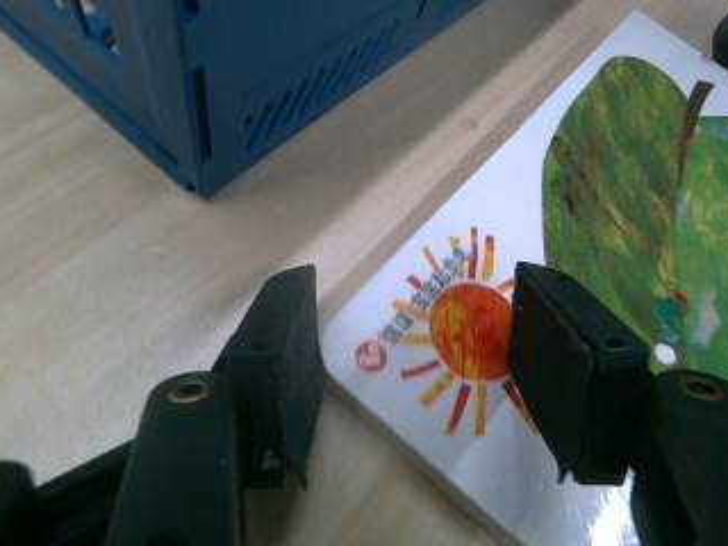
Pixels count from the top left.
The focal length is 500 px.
How far is pixel (319, 367) away from pixel (396, 201)? Measured in 3D, the distance from pixel (319, 367) to pixel (396, 201) is 5.8cm.
Of pixel (315, 406) and pixel (396, 201), which is a longer way from the camera? Of pixel (315, 406) and pixel (396, 201), the one farther from the camera is pixel (396, 201).
Please identify which of pixel (274, 383) and pixel (260, 87) is nearest the camera. When pixel (274, 383) and pixel (260, 87) are compared by distance to the camera, the closer is pixel (274, 383).
Distance from camera to pixel (560, 490): does it exceed 21cm? Write 1 for yes and 0 for no. 0
For this image, determine the depth of pixel (319, 367). Seen from the camera, pixel (319, 367) lies at a depth of 10.0cm.
What is the distance between the camera and pixel (385, 312)? Judging by eye, pixel (385, 312) is 11.5cm from the camera.
